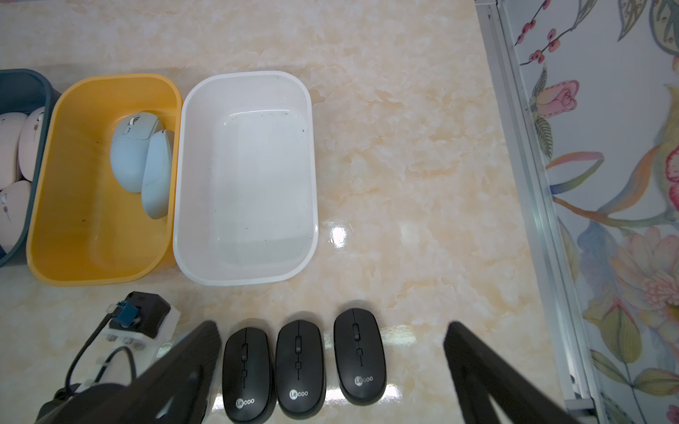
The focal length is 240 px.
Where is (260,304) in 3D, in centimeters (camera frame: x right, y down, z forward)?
(-9.4, 12.4, 31.3)

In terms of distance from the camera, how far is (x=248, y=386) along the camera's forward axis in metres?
0.27

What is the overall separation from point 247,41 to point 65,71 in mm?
300

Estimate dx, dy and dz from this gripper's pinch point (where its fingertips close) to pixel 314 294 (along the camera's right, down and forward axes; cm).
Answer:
(-2.3, 6.1, 21.9)

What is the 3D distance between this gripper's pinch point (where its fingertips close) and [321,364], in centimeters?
22.1

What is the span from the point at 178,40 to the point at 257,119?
0.20m

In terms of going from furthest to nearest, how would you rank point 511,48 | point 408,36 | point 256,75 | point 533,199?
point 511,48
point 408,36
point 533,199
point 256,75

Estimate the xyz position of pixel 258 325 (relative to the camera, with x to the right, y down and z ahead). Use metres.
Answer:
(-0.095, 0.147, 0.308)

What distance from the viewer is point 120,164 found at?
0.32 metres

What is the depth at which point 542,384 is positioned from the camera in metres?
0.29

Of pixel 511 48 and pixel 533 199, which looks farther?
pixel 511 48

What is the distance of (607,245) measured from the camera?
12.41 inches

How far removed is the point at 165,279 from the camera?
1.051 feet

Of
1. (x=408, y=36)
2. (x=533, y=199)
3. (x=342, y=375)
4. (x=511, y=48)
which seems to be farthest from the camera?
(x=511, y=48)

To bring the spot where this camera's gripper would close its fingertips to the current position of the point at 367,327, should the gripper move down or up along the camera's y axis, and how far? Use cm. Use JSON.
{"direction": "down", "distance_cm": 8.9}

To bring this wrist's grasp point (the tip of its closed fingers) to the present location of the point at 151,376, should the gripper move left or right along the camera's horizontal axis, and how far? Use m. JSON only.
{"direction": "left", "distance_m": 0.051}

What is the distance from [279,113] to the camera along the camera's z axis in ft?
1.19

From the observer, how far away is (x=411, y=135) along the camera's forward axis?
0.36 m

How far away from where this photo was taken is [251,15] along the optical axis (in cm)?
40.6

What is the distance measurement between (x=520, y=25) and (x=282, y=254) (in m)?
0.56

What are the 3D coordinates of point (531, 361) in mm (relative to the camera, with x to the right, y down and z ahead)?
(250, 184, 296)

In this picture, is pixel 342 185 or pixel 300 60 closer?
pixel 342 185

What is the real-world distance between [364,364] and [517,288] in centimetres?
22.4

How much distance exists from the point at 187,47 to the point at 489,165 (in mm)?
511

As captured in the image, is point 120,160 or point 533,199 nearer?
point 120,160

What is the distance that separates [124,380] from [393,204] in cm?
32.4

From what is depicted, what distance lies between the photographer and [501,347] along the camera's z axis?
0.984 ft
